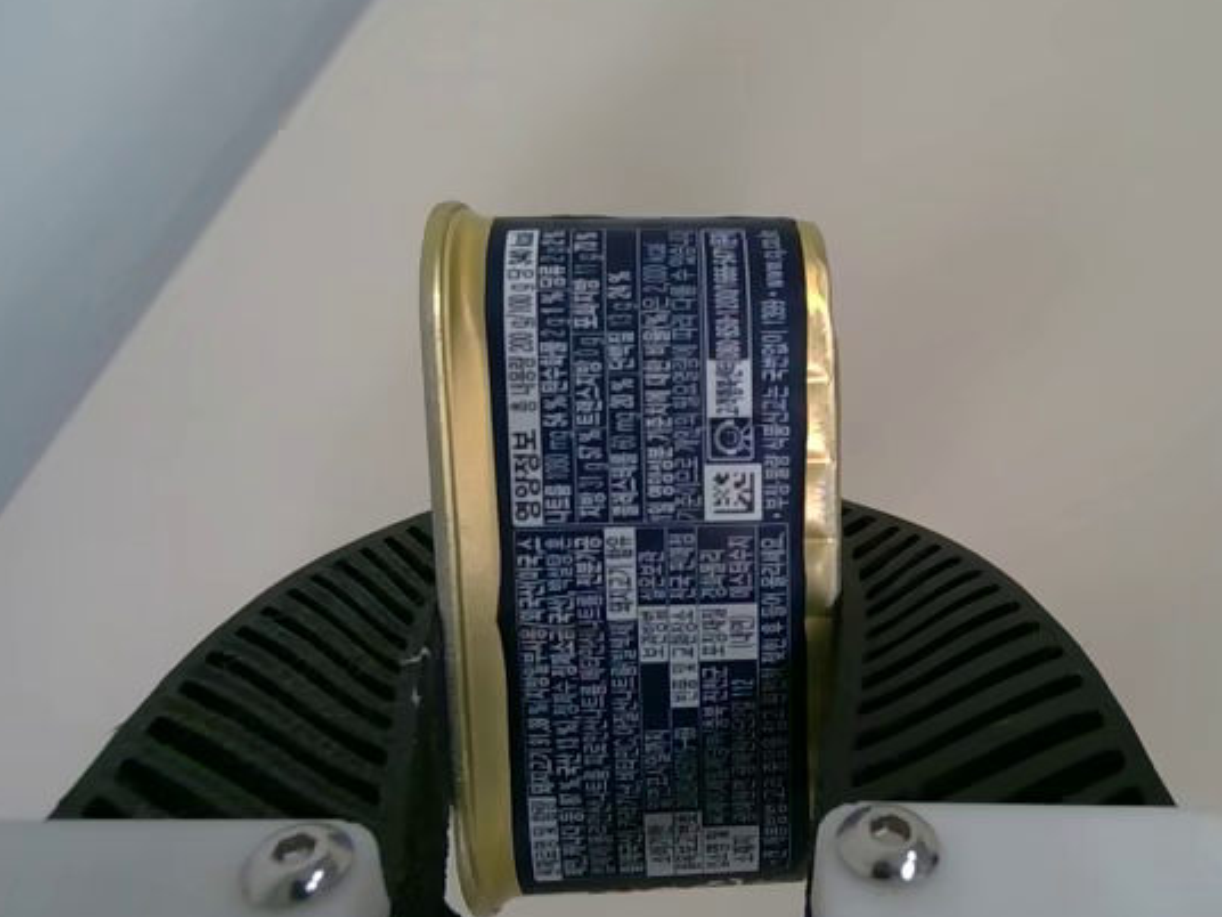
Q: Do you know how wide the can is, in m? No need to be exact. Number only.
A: 0.05
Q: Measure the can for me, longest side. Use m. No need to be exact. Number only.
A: 0.08
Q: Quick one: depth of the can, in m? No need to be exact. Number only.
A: 0.10
